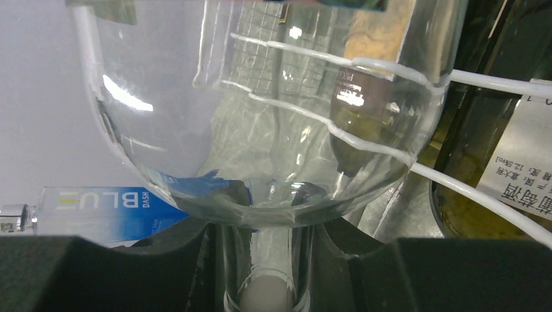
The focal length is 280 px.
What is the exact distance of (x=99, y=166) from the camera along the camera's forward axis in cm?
65.4

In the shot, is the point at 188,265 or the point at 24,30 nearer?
the point at 188,265

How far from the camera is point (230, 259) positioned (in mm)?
112

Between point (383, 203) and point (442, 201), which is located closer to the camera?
point (442, 201)

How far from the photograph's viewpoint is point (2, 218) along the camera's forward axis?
13.19 inches

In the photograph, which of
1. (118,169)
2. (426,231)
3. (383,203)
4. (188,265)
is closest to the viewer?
(188,265)

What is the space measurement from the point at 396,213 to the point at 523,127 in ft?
0.484

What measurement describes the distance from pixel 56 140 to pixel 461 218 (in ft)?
2.377

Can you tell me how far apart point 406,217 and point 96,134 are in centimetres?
64.9

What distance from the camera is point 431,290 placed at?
0.098ft

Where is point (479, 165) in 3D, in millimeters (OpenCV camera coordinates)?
(84, 5, 119)

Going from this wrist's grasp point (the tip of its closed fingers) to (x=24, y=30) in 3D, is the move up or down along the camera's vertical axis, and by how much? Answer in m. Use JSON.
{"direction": "up", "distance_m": 0.236}

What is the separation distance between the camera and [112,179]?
683 millimetres

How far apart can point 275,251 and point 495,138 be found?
98 mm

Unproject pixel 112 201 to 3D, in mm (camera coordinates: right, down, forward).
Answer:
(-231, 65, 385)

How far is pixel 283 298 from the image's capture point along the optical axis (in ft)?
0.346

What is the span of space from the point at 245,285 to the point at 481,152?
0.112 meters

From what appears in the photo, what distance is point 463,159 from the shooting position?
0.129 metres

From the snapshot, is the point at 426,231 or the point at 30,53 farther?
the point at 30,53

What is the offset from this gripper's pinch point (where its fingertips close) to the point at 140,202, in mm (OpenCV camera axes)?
(-196, 50, 253)

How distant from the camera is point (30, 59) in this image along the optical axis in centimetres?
51.0

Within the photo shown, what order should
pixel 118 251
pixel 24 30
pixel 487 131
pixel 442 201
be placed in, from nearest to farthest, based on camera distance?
pixel 118 251 → pixel 487 131 → pixel 442 201 → pixel 24 30

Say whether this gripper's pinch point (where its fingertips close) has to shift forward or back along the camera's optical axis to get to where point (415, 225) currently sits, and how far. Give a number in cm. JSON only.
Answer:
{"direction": "forward", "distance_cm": 7.2}

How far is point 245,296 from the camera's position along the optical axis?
10.7 cm

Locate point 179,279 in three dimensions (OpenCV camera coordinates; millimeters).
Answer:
(-22, 28, 62)

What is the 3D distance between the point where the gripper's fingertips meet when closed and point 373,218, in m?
0.145
